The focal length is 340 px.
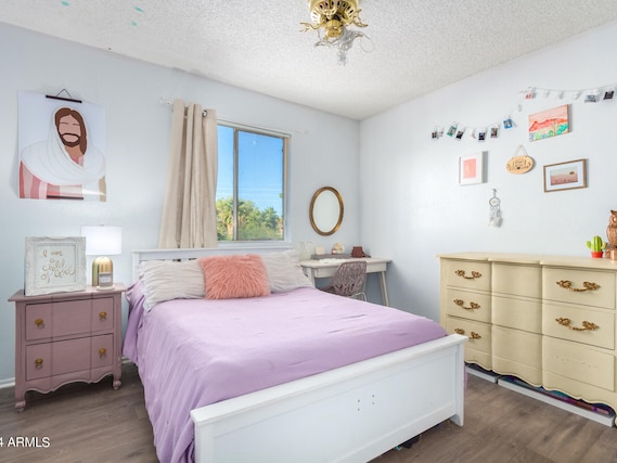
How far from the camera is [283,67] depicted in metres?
3.07

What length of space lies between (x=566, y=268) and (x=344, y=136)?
2945 millimetres

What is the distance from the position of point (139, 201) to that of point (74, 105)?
854mm

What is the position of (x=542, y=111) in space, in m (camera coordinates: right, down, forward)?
(1.88, -0.97, 2.68)

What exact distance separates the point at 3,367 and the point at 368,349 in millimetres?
2675

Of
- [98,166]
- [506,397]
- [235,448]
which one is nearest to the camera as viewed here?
[235,448]

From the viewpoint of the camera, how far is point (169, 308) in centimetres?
220

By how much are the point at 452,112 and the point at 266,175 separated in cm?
205

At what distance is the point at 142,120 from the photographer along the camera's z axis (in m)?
3.03

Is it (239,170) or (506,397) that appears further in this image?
(239,170)

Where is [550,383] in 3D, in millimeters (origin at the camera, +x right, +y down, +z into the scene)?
(1582, 992, 2183)

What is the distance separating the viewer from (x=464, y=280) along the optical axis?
2.72 meters

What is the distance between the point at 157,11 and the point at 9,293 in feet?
7.38

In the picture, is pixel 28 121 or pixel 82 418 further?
pixel 28 121

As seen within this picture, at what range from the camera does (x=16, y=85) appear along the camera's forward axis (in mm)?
2571

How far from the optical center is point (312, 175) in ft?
13.5

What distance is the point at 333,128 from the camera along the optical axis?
4292 mm

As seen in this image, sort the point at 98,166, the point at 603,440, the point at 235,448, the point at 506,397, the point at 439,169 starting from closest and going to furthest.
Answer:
the point at 235,448 → the point at 603,440 → the point at 506,397 → the point at 98,166 → the point at 439,169

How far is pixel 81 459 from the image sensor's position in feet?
5.57

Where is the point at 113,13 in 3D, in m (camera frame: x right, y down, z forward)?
(-1.31, -1.46, 2.35)

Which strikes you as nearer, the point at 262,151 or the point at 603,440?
the point at 603,440

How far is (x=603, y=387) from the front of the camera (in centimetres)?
195

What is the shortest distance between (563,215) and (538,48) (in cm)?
135
